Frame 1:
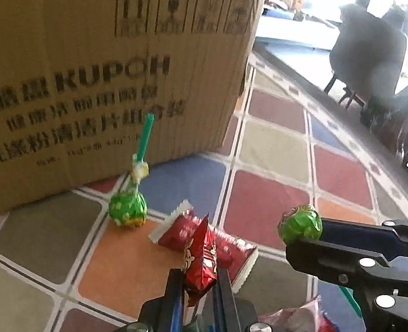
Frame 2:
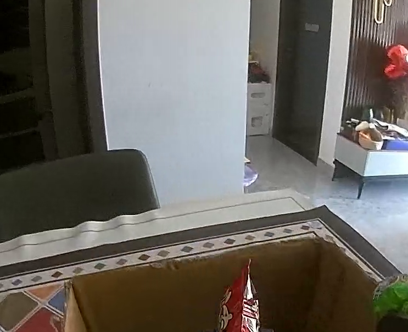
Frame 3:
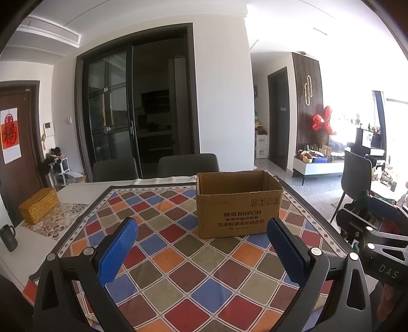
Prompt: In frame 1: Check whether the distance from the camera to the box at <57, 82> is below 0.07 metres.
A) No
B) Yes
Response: A

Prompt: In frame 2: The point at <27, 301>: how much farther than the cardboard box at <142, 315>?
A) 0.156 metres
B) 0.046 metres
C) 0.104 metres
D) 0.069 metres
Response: A

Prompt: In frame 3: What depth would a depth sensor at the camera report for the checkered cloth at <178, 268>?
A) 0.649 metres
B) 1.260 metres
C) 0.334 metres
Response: C

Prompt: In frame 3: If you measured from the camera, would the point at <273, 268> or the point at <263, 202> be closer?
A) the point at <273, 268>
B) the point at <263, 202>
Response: A

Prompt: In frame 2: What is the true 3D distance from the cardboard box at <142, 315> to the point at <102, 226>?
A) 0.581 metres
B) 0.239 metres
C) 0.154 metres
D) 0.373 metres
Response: D

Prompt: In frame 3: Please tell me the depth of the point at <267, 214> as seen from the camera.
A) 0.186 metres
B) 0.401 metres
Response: B

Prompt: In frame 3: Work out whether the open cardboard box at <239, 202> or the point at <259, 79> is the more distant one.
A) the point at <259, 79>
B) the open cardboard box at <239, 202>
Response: A

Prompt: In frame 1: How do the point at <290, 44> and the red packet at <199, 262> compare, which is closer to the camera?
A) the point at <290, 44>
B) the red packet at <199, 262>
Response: B

